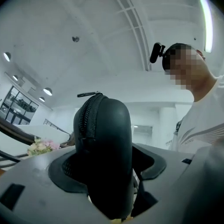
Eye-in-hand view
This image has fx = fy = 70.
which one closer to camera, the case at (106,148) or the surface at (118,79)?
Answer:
The case at (106,148).
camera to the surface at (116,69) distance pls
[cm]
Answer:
Approximately 216.2 cm.
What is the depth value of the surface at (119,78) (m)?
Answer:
Approximately 2.169 m.
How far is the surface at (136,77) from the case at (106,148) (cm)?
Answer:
Approximately 221.7 cm.
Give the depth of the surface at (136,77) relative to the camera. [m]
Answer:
Approximately 1.835 m.
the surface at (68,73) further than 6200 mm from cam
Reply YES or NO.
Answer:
NO.
